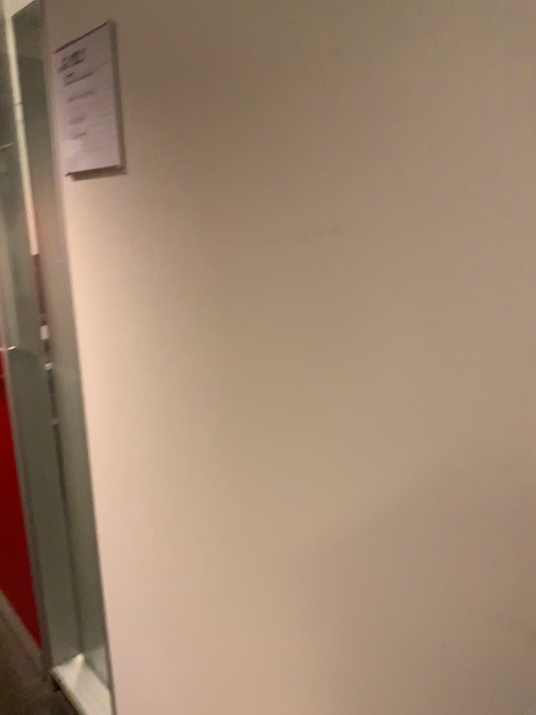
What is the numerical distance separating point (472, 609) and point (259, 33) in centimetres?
64

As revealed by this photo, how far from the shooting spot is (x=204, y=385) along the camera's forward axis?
87 cm

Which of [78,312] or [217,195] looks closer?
[217,195]

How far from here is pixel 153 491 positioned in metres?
1.07

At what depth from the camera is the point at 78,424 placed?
165 centimetres

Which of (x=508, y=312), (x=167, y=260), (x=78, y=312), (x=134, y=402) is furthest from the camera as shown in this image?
(x=78, y=312)

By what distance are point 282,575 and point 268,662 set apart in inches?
6.5

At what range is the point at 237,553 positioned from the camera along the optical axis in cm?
88

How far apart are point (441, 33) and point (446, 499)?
414mm

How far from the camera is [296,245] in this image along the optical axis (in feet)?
2.21

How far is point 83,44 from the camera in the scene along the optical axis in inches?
38.9

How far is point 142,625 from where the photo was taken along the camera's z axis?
1210 millimetres

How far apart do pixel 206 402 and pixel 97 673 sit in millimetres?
1346

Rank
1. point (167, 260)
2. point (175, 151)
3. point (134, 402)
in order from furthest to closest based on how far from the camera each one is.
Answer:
point (134, 402) → point (167, 260) → point (175, 151)

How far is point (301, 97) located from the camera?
2.06ft

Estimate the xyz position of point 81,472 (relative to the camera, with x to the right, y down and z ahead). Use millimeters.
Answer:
(-522, 344, 1676)

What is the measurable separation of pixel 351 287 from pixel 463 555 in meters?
0.28

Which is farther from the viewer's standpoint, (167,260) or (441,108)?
(167,260)

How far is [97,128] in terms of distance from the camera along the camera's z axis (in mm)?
985

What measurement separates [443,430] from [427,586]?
173mm

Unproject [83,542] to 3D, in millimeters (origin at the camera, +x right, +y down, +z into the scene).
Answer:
(-526, 552, 1713)

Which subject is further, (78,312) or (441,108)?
(78,312)

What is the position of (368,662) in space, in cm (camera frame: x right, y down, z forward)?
(12, 36, 70)
